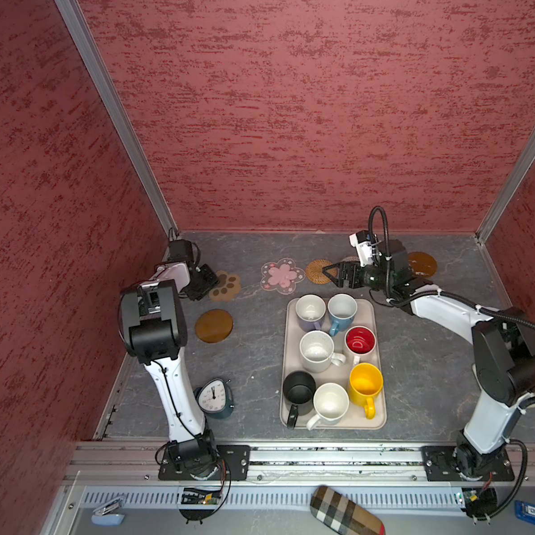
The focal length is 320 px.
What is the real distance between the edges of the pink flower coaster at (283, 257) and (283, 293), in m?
0.141
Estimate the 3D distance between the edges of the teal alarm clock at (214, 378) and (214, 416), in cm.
8.8
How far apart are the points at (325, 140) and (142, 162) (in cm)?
57.7
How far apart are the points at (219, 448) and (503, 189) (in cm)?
114.7
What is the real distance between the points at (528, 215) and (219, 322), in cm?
101.9
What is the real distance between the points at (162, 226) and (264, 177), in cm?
45.5
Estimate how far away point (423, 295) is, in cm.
65.6
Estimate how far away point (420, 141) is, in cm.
96.5
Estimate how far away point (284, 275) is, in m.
1.114
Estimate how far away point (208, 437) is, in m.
0.685
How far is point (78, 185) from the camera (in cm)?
77.6
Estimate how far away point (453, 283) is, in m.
1.099
